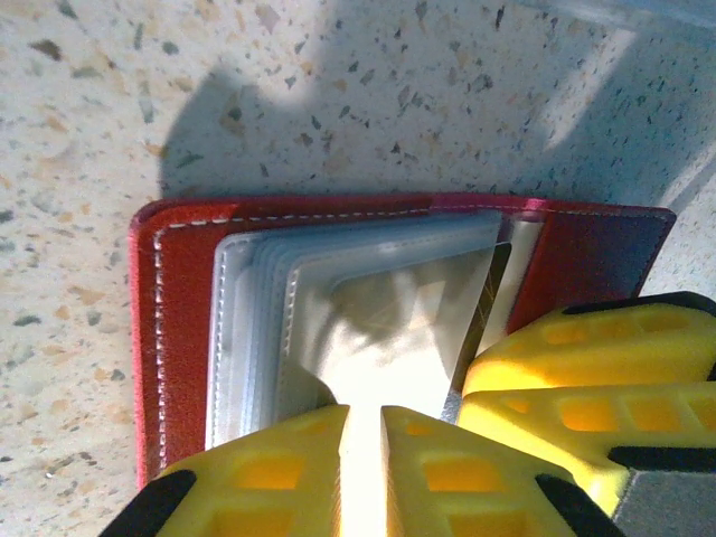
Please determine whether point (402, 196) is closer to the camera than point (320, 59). No
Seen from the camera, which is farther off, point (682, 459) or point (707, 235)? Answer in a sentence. Ranking point (682, 459) and point (707, 235) by depth, the farther comes out as point (707, 235).
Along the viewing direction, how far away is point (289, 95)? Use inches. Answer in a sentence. From the look of it, point (289, 95) is 2.7 inches from the camera.
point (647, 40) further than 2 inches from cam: Yes
